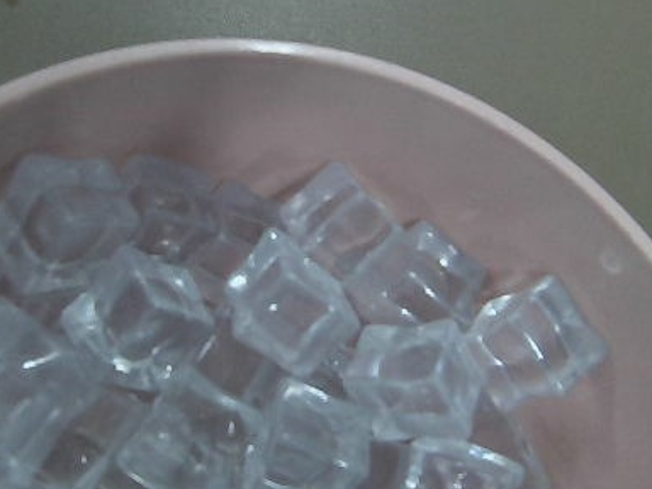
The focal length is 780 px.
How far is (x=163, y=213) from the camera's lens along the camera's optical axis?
175 millimetres

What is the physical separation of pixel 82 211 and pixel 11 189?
0.050ft

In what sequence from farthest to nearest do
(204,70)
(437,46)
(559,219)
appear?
(437,46) → (559,219) → (204,70)

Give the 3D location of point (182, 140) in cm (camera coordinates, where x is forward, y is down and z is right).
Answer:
(17.3, -2.3, -3.2)

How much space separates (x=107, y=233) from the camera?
166 millimetres

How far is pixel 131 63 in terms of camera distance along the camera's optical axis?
143 mm

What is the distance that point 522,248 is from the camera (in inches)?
7.37

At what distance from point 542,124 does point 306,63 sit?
153 millimetres

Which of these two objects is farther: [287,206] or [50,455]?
[287,206]

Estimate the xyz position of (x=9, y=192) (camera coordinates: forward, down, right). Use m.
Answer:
(0.157, -0.011, -0.065)

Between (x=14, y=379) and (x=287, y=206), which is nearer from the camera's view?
(x=14, y=379)

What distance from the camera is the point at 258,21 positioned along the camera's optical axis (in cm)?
26.3

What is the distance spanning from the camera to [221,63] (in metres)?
0.151

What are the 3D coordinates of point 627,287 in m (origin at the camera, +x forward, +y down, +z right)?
(0.175, 0.009, 0.064)

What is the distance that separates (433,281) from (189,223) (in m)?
0.059

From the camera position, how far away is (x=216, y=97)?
161 millimetres

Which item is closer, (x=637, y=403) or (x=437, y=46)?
(x=637, y=403)

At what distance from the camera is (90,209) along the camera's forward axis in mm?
165

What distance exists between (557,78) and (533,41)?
1.6 cm

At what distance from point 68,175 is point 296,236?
0.174 feet

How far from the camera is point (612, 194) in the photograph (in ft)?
0.941

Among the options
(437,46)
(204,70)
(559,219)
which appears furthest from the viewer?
(437,46)

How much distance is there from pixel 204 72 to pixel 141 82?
0.041ft
